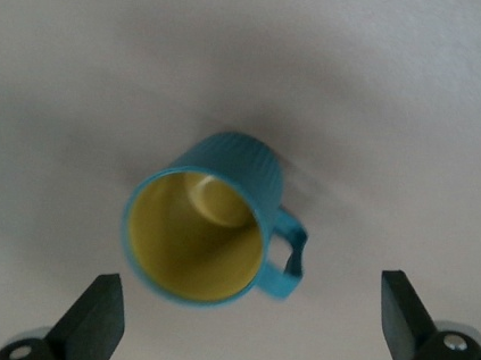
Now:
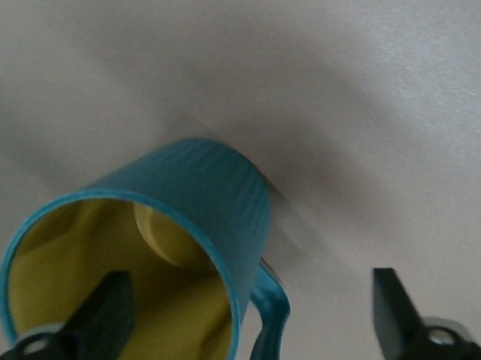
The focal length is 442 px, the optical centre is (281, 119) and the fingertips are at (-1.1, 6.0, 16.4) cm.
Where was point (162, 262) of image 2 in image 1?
[208, 222]
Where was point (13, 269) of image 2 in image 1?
[129, 226]
